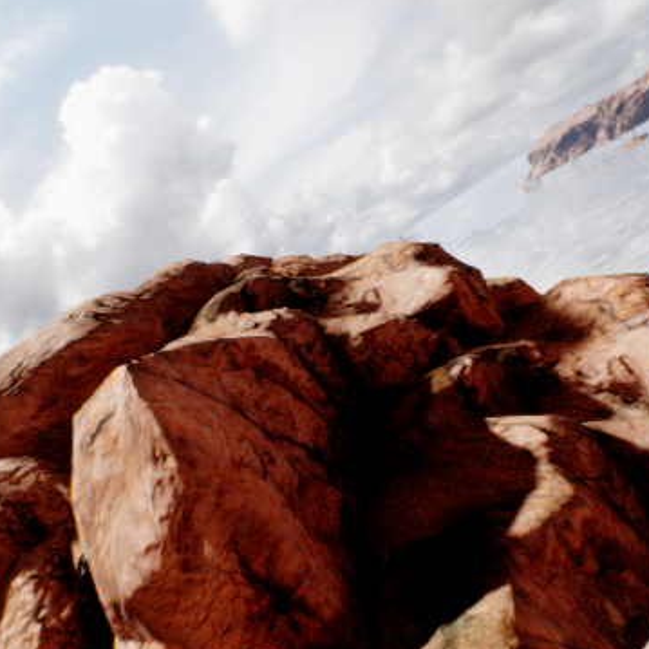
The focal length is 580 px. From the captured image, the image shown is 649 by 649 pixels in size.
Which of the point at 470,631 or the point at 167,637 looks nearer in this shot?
the point at 470,631

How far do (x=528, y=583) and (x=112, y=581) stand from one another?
1414 cm

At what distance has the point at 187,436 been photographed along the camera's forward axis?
19.2 m

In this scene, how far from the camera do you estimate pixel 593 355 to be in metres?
30.9

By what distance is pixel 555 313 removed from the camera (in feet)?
120

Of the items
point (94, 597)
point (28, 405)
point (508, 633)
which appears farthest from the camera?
point (28, 405)

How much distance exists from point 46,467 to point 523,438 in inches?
919

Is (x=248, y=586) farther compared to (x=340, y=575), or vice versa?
(x=340, y=575)

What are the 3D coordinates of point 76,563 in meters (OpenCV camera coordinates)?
(-10.79, 10.42, 25.00)

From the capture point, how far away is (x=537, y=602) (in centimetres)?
1501

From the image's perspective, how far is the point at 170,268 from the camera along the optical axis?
4213 centimetres

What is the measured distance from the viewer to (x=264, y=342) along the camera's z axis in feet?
92.4

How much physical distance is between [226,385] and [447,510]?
35.0 feet

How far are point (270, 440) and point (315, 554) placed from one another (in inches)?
256

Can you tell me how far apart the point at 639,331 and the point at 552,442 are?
1168cm

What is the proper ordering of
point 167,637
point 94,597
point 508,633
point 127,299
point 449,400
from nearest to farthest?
point 508,633
point 167,637
point 94,597
point 449,400
point 127,299

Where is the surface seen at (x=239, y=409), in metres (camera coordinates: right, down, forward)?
(-3.59, 3.61, 24.33)

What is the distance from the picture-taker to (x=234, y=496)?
746 inches

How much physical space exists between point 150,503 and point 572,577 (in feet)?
43.6

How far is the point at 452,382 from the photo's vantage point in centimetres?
2794

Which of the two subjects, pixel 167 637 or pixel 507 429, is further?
pixel 507 429

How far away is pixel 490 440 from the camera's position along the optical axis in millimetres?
24230

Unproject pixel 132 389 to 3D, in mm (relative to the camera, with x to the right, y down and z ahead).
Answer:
(-6654, 2283, 20058)
